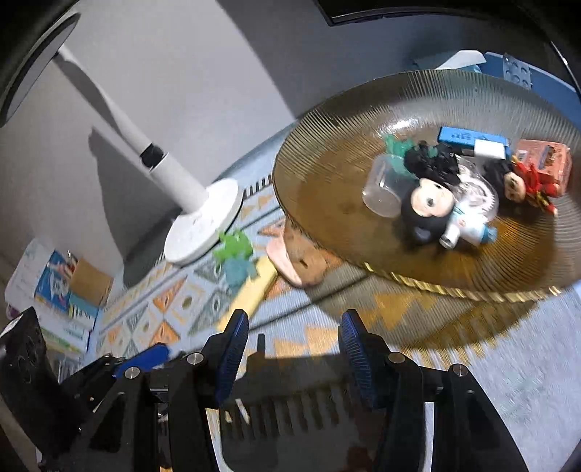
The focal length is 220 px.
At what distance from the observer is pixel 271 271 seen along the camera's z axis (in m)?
0.186

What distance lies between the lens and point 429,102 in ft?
0.582

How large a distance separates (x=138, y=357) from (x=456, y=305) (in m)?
0.241

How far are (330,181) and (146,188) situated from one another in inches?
14.16

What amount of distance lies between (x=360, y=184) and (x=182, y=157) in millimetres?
306

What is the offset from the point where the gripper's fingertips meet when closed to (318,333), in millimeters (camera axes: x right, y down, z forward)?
(16, 16, 18)

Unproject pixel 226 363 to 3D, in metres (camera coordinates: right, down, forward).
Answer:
(-0.027, 0.043, 0.080)

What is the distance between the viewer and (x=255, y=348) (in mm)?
163

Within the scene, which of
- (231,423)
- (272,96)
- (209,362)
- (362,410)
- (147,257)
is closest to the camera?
(209,362)

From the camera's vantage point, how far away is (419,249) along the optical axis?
0.468 ft

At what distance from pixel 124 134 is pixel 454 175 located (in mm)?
379

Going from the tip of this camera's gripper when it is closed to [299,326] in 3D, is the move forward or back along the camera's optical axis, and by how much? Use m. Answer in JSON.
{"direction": "forward", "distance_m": 0.028}

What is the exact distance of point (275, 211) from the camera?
0.818 ft

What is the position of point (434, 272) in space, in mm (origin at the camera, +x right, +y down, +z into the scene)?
(94, 11, 128)

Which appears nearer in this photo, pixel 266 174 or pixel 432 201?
pixel 432 201

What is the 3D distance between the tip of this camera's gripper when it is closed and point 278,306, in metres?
0.049

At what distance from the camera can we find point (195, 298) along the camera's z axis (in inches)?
9.24

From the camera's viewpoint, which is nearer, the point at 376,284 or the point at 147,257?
the point at 376,284

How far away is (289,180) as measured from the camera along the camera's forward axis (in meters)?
0.159

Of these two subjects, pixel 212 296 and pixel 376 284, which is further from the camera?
pixel 212 296

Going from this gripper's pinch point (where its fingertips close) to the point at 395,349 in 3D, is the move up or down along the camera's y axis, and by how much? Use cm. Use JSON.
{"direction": "down", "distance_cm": 1.9}

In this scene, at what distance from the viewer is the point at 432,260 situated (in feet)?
0.437

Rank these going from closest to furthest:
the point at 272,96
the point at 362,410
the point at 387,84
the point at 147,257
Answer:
the point at 362,410
the point at 387,84
the point at 272,96
the point at 147,257

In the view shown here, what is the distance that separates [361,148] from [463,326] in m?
0.191

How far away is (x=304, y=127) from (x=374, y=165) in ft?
0.261

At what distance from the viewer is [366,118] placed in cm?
20.6

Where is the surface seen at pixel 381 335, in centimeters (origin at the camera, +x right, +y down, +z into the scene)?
(5.5, 4.9, 12.6)
